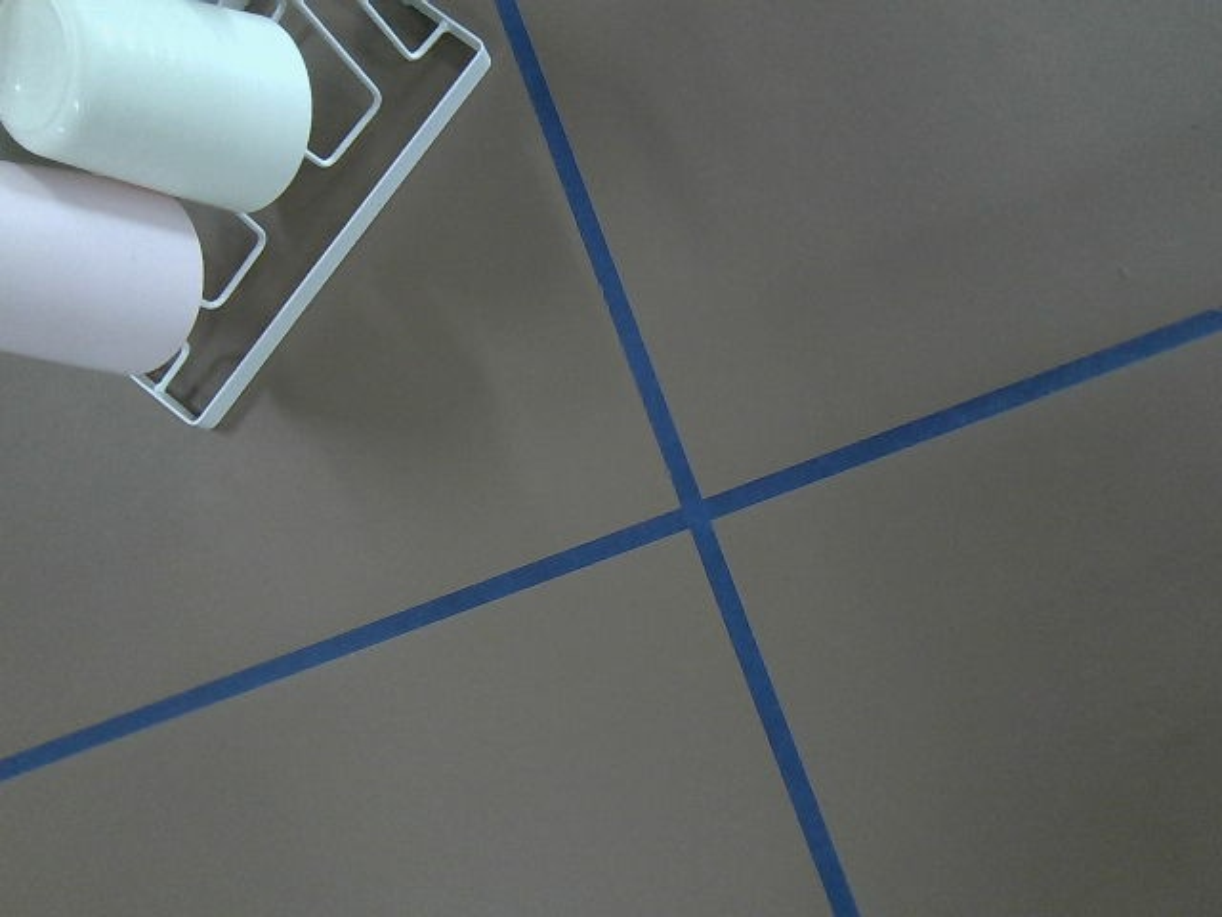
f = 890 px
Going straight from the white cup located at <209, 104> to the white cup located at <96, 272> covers 70 millimetres.
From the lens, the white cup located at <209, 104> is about 308 millimetres away.
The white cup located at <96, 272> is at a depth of 306 millimetres.
